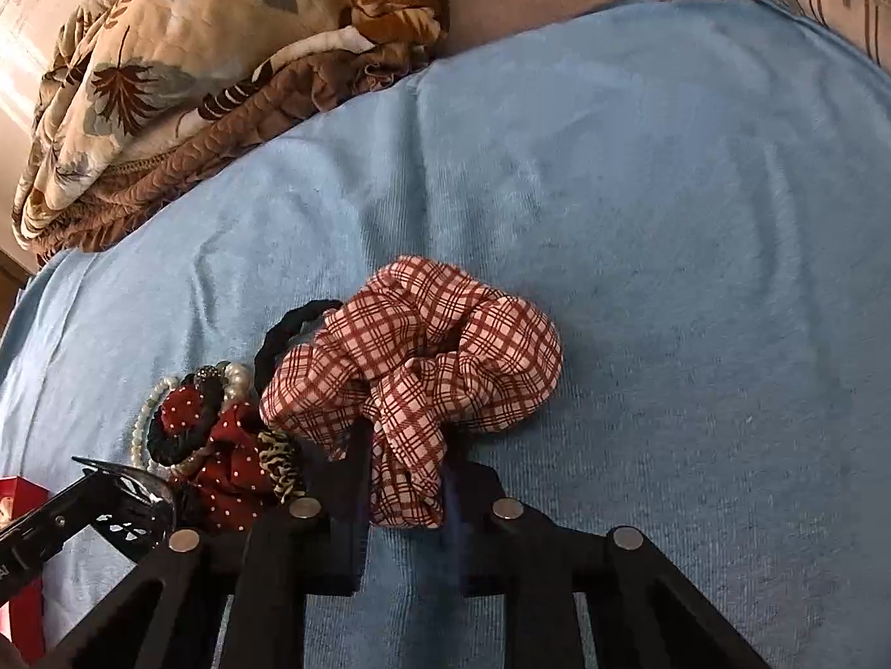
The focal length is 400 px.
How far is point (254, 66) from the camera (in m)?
0.291
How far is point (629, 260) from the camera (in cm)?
13.1
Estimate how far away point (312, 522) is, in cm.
7.3
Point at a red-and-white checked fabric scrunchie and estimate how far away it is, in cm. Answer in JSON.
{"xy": [430, 346], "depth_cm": 11.8}
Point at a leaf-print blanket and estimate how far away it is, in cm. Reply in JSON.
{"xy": [276, 2], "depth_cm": 24.3}
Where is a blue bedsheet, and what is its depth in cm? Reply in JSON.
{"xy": [698, 183], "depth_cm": 13.0}
